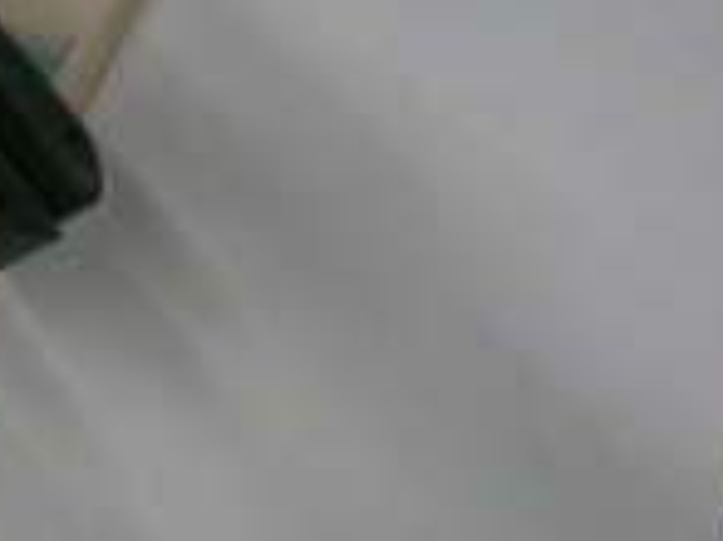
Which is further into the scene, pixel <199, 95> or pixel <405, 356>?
pixel <199, 95>

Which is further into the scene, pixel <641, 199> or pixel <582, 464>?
pixel <641, 199>

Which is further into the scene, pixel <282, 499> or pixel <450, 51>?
pixel <450, 51>

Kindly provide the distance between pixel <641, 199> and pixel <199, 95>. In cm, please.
10.2

